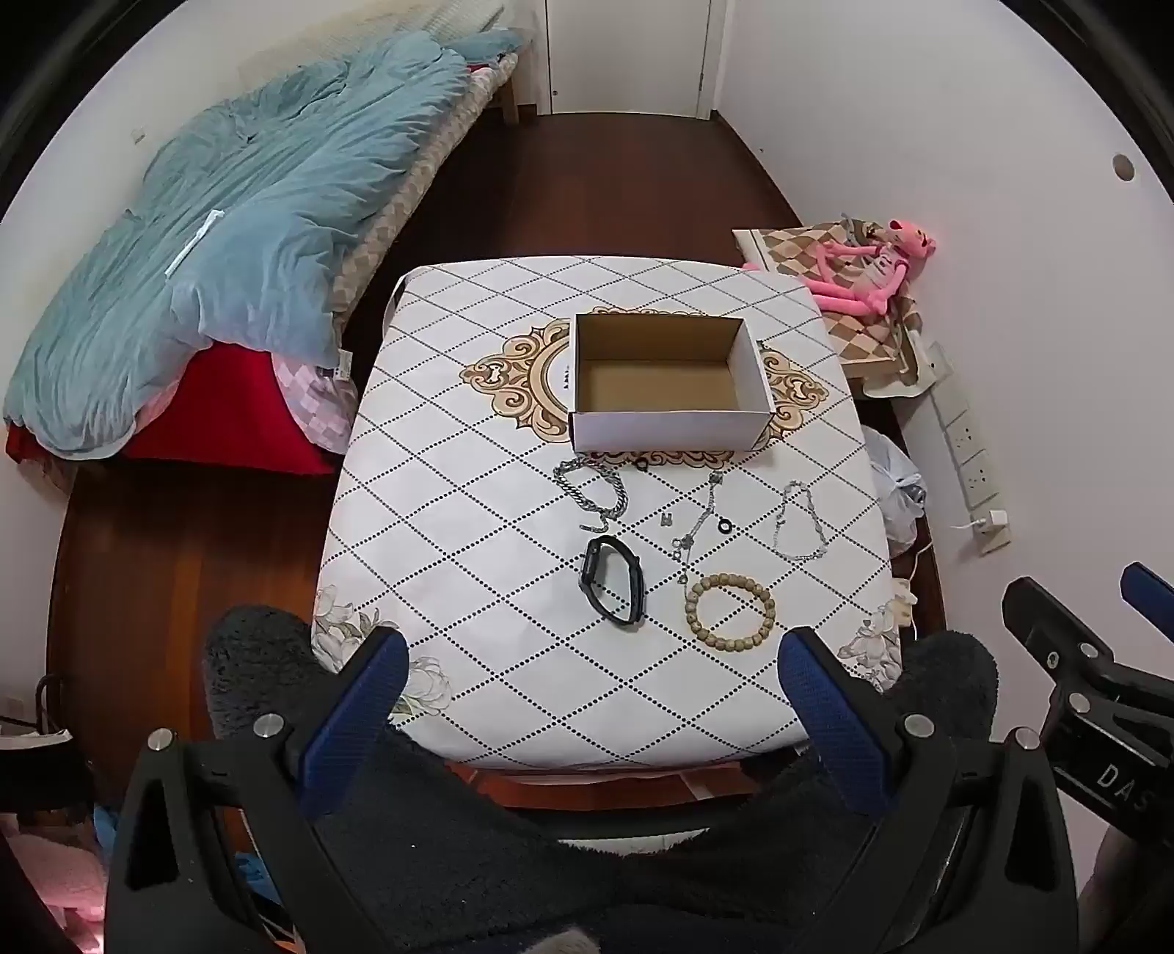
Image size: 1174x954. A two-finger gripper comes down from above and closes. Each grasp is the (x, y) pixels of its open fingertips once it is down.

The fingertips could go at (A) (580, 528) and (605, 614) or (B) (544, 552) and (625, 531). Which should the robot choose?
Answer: A

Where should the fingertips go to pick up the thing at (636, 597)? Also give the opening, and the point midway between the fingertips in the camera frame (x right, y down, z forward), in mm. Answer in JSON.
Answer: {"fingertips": [[569, 593], [653, 574]], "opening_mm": 73, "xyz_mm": [18, 72, 380]}

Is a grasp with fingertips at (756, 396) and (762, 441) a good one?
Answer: No

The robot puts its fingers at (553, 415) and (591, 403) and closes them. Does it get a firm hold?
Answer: Yes

